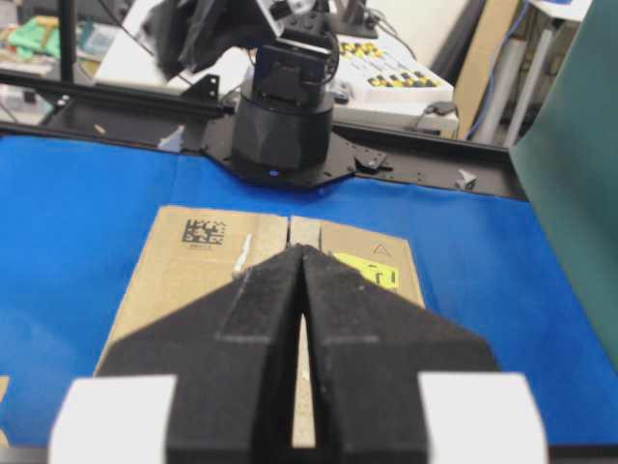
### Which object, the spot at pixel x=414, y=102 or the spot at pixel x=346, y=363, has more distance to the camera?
the spot at pixel x=414, y=102

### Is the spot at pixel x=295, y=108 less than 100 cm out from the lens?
yep

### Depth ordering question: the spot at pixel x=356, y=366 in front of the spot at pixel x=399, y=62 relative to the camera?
yep

